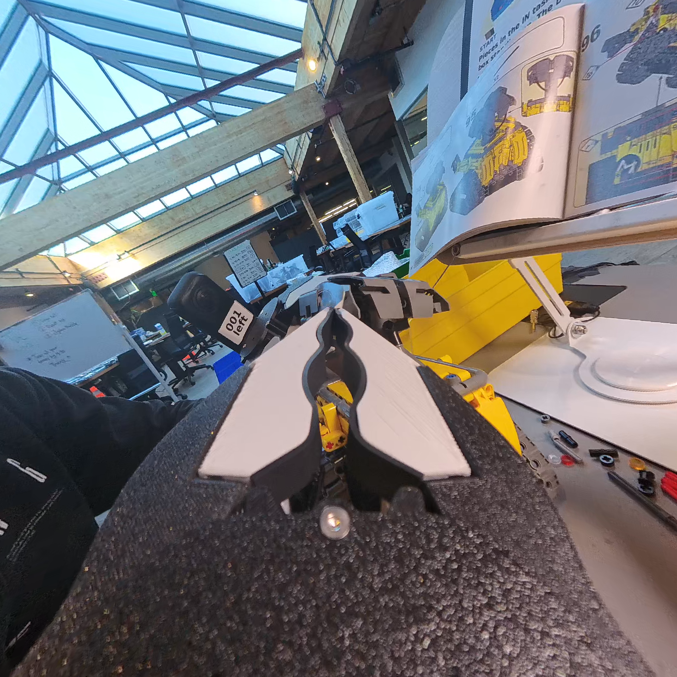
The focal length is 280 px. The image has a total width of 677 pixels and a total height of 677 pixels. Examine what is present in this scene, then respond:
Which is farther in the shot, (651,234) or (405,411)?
(651,234)

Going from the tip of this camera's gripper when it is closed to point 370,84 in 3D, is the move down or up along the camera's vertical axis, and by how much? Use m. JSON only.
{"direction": "up", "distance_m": 4.285}

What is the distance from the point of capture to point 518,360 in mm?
343

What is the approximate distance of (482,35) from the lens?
0.244m

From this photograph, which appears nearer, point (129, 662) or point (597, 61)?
point (129, 662)

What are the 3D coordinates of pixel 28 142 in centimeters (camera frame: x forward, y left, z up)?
(444.4, 484.6, 305.9)

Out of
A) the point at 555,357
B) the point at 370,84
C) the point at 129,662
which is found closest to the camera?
the point at 129,662

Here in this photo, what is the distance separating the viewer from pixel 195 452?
0.068m

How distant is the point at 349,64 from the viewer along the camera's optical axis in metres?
4.222

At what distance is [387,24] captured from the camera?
4.011 m

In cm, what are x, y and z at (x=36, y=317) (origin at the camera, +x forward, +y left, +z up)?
(237.6, 252.3, 17.8)

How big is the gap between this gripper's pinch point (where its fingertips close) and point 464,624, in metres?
0.126

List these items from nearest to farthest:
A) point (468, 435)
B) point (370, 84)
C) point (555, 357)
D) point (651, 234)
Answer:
point (468, 435) → point (651, 234) → point (555, 357) → point (370, 84)

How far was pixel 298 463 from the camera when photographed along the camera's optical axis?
0.069 m

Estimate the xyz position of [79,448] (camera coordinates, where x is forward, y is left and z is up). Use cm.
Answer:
(31.6, 28.8, -12.3)

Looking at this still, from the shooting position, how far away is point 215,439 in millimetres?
71

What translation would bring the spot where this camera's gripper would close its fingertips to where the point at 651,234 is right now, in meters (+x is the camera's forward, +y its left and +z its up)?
(0.009, -0.178, 0.045)

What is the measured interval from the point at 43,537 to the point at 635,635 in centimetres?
41.2

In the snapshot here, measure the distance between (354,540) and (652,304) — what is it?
45.6cm

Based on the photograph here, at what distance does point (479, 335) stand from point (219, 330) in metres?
0.336

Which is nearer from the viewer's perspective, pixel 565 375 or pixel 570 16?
pixel 570 16

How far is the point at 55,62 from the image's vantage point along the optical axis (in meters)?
4.114

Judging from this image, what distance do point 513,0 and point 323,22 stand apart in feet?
18.198

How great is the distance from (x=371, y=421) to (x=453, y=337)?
33.7 centimetres

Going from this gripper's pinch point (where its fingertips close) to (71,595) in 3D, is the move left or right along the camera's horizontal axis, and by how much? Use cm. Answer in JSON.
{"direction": "left", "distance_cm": 4.4}

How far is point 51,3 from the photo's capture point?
3600 millimetres

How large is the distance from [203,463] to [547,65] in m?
0.286
